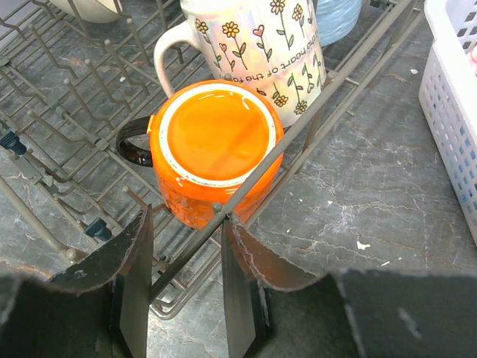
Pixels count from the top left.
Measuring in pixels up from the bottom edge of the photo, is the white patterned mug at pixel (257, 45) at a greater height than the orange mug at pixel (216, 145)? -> Yes
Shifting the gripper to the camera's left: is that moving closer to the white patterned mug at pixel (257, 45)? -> No
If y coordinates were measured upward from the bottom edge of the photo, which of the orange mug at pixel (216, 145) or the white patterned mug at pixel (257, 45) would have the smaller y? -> The orange mug
